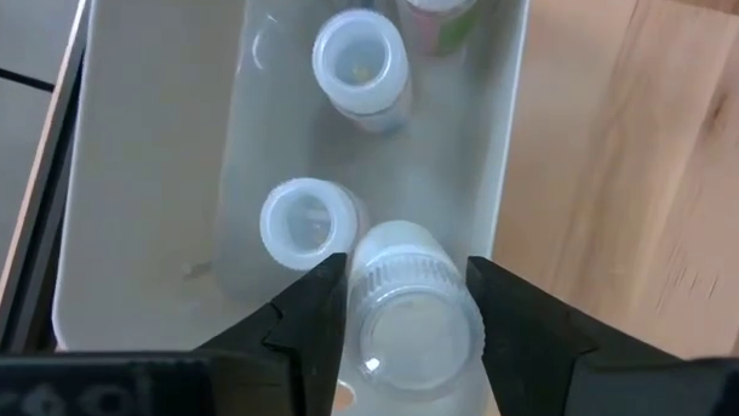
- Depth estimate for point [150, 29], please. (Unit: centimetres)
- 15.0 cm
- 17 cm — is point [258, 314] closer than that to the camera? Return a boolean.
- True
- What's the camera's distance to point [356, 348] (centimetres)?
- 9.1 cm
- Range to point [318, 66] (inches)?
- 5.5 in
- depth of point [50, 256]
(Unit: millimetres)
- 217 mm
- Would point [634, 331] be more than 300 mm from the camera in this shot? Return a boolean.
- False
